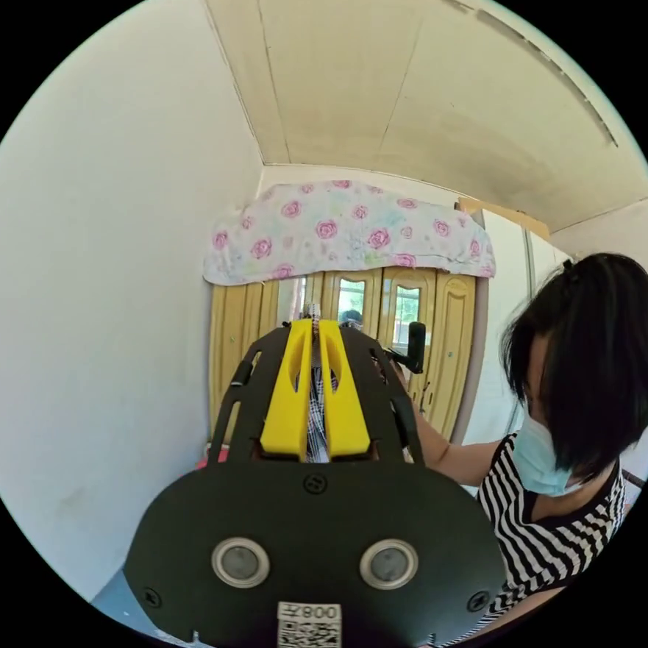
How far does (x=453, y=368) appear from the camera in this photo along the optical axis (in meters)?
1.332

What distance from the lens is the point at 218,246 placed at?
47.03 inches

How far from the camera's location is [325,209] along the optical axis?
3.995ft

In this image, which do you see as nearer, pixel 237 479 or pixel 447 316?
pixel 237 479

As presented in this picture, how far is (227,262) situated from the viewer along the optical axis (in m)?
1.207

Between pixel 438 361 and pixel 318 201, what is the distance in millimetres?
1366

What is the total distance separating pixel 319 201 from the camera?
122.1cm

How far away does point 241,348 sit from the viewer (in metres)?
1.247

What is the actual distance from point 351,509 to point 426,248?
1.404 metres

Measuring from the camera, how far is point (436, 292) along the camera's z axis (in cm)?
131.6

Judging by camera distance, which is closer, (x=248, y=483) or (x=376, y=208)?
(x=248, y=483)

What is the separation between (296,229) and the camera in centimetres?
122.1

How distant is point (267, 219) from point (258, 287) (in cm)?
45.5

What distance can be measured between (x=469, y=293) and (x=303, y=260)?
1231 mm

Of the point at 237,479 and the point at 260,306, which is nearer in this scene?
the point at 237,479

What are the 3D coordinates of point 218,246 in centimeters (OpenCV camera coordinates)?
(-68.9, -51.8, 119.5)

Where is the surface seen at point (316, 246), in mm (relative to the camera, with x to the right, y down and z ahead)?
(-43, -478, 1225)

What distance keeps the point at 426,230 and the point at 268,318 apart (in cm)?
116.7

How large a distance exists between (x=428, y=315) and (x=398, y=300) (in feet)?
0.816

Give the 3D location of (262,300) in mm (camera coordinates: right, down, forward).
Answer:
(-390, -150, 1261)

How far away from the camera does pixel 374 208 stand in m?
1.188
